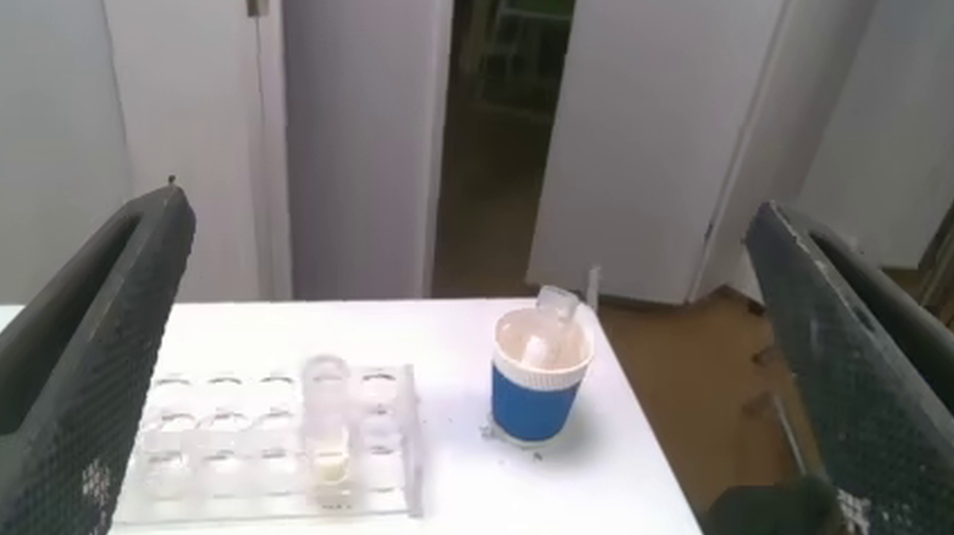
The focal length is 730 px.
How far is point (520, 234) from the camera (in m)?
2.206
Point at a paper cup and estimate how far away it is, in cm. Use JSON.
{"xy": [536, 392], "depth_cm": 53.0}
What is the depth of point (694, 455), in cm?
148.5
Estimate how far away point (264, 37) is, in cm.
101.9
